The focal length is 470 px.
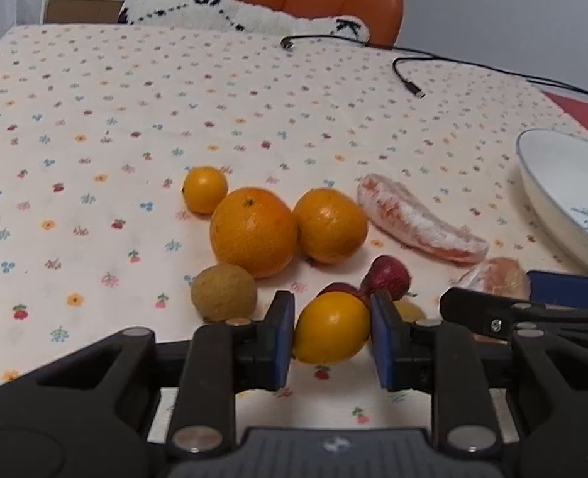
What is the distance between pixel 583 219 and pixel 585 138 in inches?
9.95

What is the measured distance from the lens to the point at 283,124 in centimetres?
33.8

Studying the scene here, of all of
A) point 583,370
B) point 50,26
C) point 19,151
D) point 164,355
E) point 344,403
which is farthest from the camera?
point 50,26

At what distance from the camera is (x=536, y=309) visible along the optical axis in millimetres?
157

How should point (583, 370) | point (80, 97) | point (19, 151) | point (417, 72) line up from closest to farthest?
point (583, 370) → point (19, 151) → point (80, 97) → point (417, 72)

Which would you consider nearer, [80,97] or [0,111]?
[0,111]

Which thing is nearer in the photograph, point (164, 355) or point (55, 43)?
point (164, 355)

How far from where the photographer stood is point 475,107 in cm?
46.7

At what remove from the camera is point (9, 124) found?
0.267 m

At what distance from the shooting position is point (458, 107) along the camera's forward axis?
0.455m

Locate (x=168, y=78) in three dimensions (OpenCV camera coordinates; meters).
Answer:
(-0.106, -0.130, 0.365)

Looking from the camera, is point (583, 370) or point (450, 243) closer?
point (583, 370)

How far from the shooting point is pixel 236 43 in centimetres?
46.7

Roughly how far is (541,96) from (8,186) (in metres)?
0.655

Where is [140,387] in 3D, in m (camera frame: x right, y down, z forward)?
(-0.031, 0.030, 0.087)

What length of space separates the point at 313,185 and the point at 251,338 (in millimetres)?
190

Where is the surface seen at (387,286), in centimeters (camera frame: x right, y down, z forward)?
(4.2, 2.2, 21.1)

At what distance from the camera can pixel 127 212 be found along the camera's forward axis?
235 mm

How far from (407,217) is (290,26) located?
66.9cm

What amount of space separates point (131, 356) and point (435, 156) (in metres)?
0.315

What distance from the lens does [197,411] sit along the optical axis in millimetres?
73

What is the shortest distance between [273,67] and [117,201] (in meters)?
0.254

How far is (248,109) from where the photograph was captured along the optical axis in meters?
0.352
